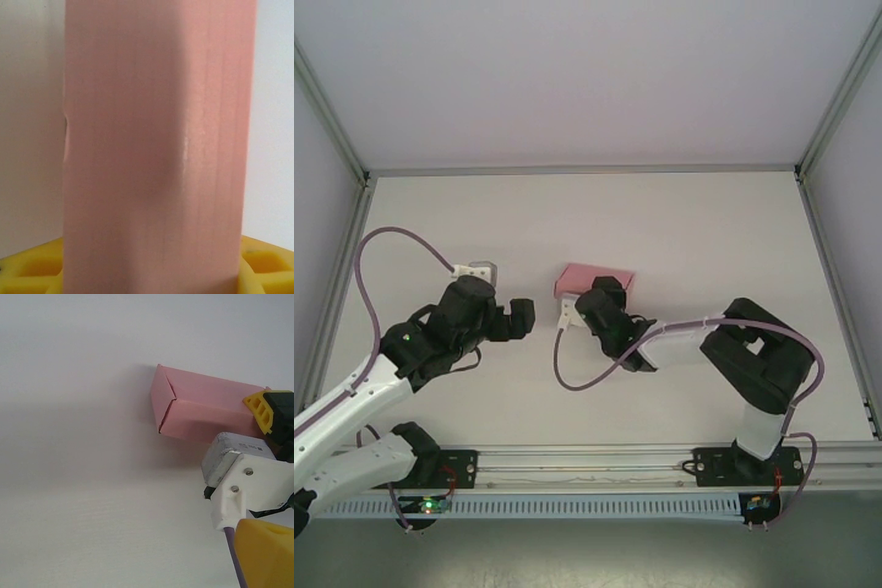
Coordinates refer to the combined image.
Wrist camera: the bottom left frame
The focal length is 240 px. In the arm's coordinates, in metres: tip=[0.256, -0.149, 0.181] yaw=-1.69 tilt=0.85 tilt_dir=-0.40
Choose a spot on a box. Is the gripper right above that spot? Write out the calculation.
Box: at (196, 404)
Where the gripper would land: (69, 529)
Gap right in the image ≈ 0.103 m
Gap up in the image ≈ 0.113 m
Image right, in the arm's axes = (cos(yaw), sin(yaw)) = (cos(-1.69), sin(-1.69)) = (-0.119, -0.993)
Image up, in the arm's axes = (-sin(yaw), cos(yaw)) = (0.993, -0.119)
Move = gap right × image right + gap up × image up = 0.103 × (-0.119, -0.993) + 0.113 × (0.993, -0.119) = (0.100, -0.116) m
Goal = tip + move = (0.256, -0.149) + (0.100, -0.116) = (0.356, -0.265) m
Length of the move = √(0.100² + (-0.116)²) = 0.153 m
Lined up (within 0.02 m)? 0.153 ≥ 0.02, so no
